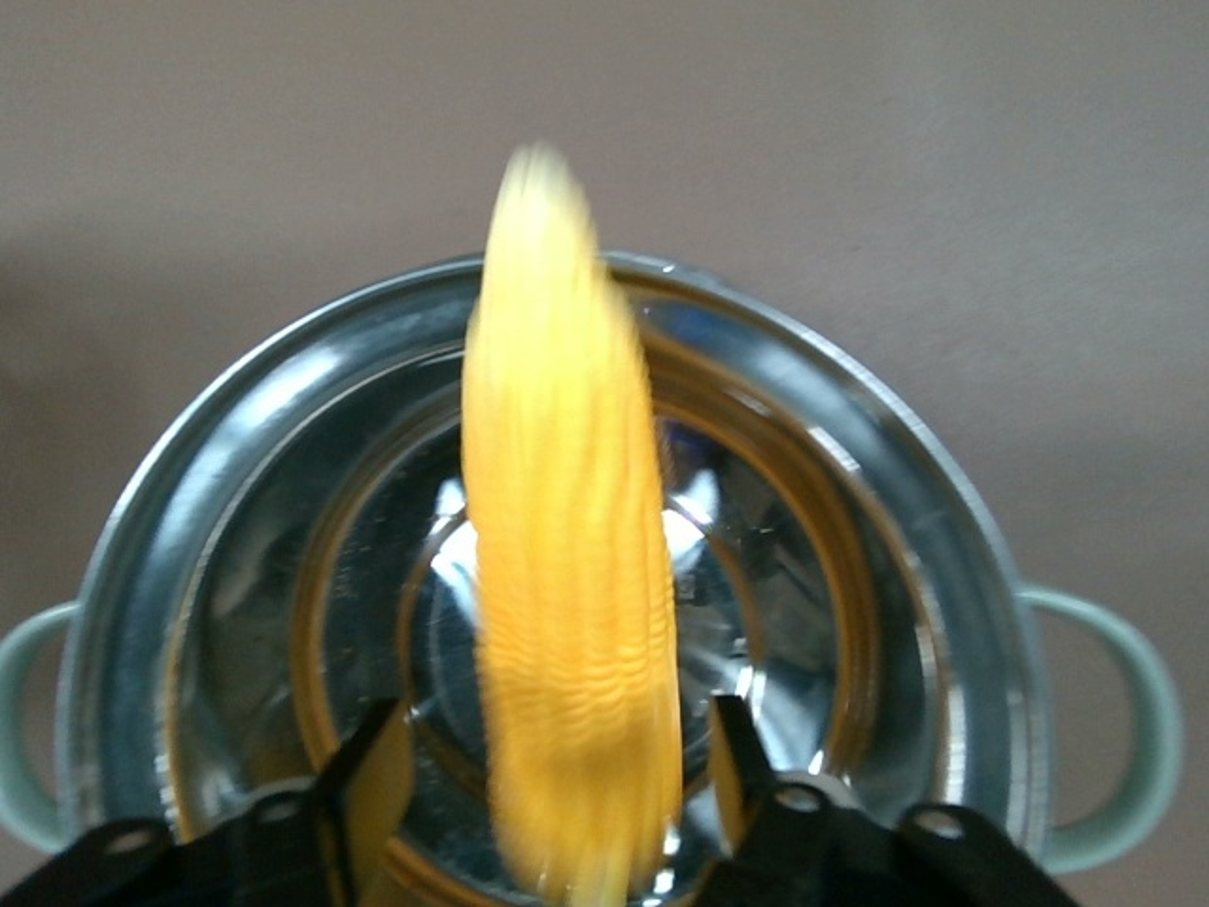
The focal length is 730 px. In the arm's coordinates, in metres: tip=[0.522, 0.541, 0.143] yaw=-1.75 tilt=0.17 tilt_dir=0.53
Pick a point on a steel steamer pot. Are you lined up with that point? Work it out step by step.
Steel steamer pot: at (278, 581)
Where the gripper would land: (565, 712)
Offset right in the picture ≈ -0.084 m
Offset up in the picture ≈ 0.026 m
Picture right, in the arm's axes = (cos(yaw), sin(yaw)) = (cos(-1.75), sin(-1.75)) = (-0.178, -0.984)
Picture up, in the arm's axes = (-sin(yaw), cos(yaw)) = (0.984, -0.178)
Move = offset right × picture right + offset up × picture up = -0.084 × (-0.178, -0.984) + 0.026 × (0.984, -0.178) = (0.041, 0.078) m
New position = tip + move = (0.522, 0.541) + (0.041, 0.078) = (0.563, 0.619) m
Length of the move = √(0.041² + 0.078²) = 0.088 m
Lined up (within 0.02 m)? 0.088 ≥ 0.02, so no
